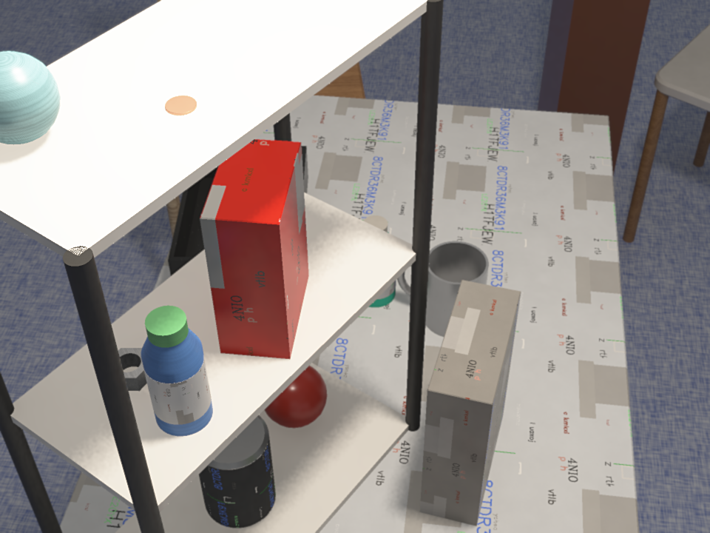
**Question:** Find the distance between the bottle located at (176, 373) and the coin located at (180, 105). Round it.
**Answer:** 0.20 m

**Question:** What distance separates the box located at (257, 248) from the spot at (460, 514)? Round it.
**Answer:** 0.42 m

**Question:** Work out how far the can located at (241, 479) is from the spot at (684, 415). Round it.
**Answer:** 1.36 m

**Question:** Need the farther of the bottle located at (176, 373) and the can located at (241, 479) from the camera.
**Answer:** the can

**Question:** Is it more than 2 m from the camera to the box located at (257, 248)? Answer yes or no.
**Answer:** no

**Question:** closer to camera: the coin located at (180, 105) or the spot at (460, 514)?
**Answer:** the coin located at (180, 105)

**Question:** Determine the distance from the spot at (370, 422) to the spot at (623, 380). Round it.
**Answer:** 0.30 m

